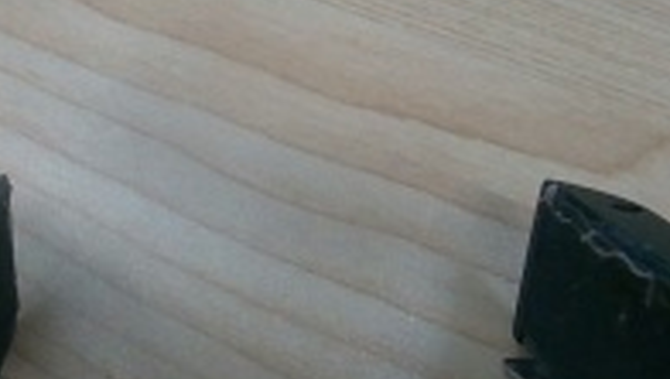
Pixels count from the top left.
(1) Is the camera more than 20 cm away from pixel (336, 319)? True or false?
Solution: False
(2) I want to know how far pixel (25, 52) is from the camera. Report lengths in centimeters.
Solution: About 12.0 cm
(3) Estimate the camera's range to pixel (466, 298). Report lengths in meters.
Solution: About 0.111 m
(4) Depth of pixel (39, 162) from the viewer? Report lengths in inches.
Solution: About 4.3 in
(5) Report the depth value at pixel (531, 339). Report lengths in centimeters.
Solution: About 10.7 cm
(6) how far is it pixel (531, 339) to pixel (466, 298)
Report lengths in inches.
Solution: About 0.4 in
